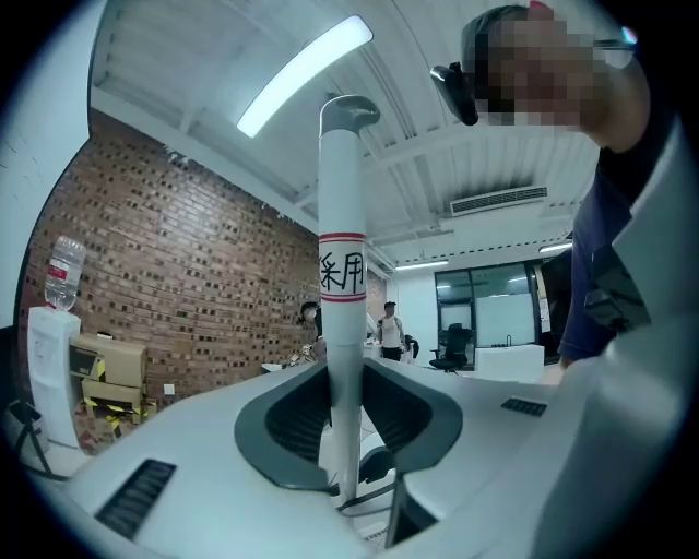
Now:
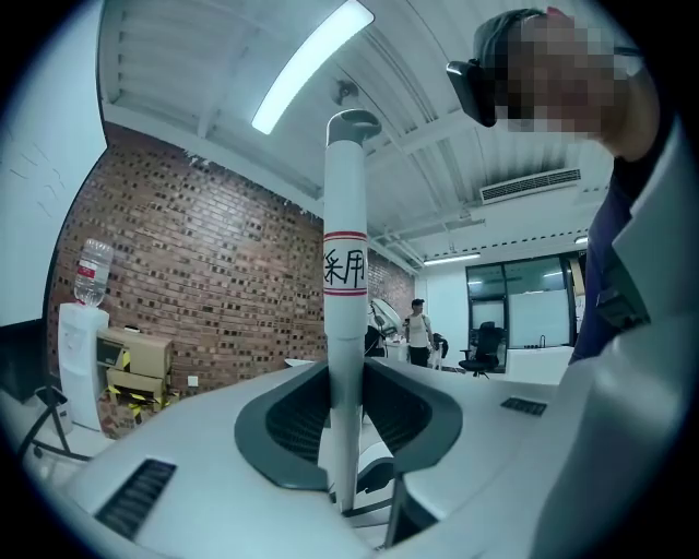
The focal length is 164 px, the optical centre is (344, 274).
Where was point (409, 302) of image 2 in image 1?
[381, 305]
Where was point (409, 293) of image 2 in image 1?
[381, 296]
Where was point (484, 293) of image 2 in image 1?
[452, 296]
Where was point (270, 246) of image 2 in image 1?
[246, 249]
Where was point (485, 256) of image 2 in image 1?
[453, 262]
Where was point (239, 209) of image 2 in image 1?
[216, 210]
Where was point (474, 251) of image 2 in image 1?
[443, 258]
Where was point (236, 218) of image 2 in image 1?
[212, 220]
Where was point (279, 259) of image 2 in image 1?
[254, 263]
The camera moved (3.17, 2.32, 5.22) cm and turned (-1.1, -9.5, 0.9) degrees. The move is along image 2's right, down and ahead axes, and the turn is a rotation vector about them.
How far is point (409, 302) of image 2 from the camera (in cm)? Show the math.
Match in image 1: (381, 305)
Lens distortion: small
Without the rotation = (381, 305) rotated by (1.1, 9.5, -0.9) degrees = (411, 302)
Parallax in x = 411 − 409 = 2 px, too small to triangulate
Depth ≈ 377.7 cm
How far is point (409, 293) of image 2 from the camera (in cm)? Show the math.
Match in image 1: (381, 296)
Lens distortion: small
Without the rotation = (381, 296) rotated by (1.1, 9.5, -0.9) degrees = (411, 293)
Parallax in x = 411 − 409 = 2 px, too small to triangulate
Depth ≈ 383.2 cm
